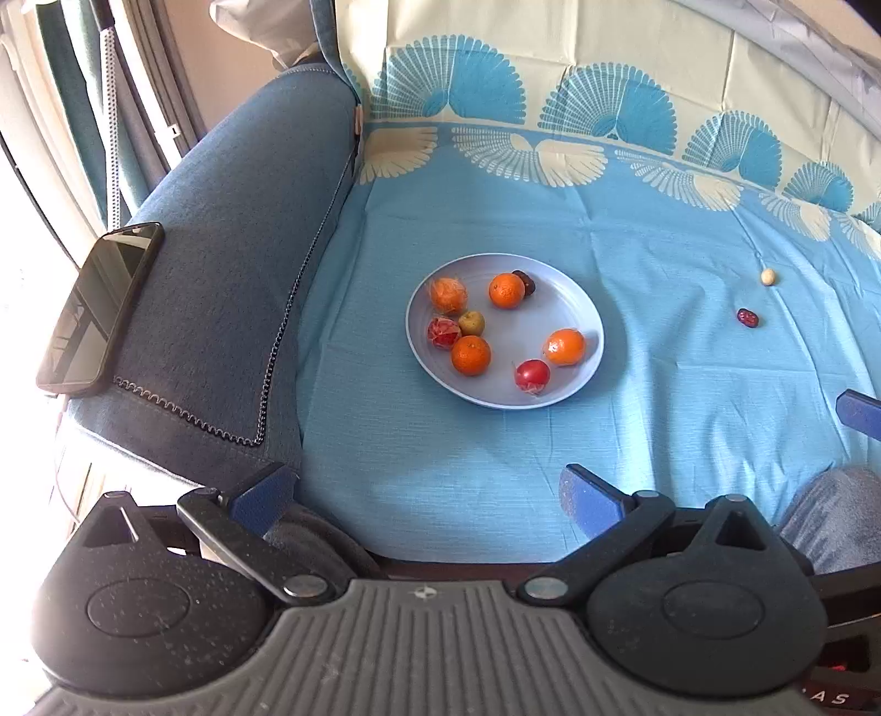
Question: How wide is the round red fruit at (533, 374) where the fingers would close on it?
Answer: That'd be about 1.3 inches.

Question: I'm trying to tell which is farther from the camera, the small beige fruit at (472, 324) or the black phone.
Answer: Probably the small beige fruit.

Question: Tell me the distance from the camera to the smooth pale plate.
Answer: Somewhere near 16.1 inches.

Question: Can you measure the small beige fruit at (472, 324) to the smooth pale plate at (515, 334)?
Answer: About 1.9 inches apart.

